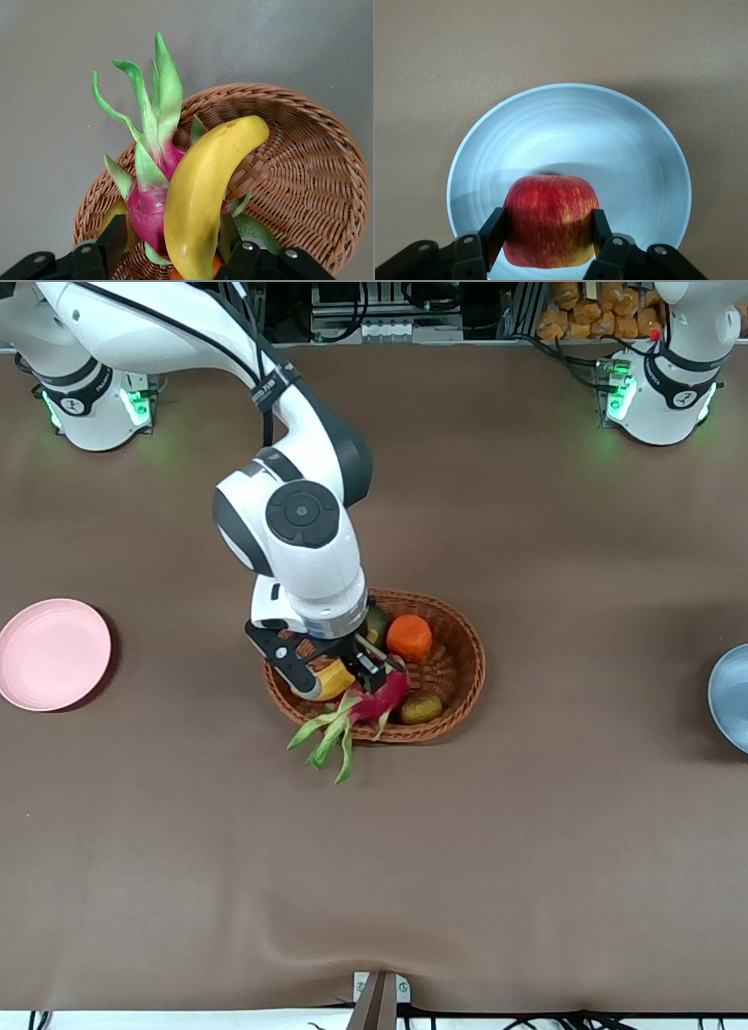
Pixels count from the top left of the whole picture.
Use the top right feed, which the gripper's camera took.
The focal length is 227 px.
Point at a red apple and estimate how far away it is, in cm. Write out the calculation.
Position in the image: (550, 219)
Edge pixels: (549, 268), (552, 175)
Apparent size = √((552 - 549)² + (268 - 175)²) = 93 px
Physical size ≈ 5.8 cm
Distance = focal length · physical size / apparent size = 227 · 5.8 / 93 = 14.2 cm
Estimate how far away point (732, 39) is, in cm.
18.2
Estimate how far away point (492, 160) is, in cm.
19.4
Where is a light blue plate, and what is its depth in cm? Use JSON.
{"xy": [567, 128], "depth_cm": 19.2}
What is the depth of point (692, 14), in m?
0.179
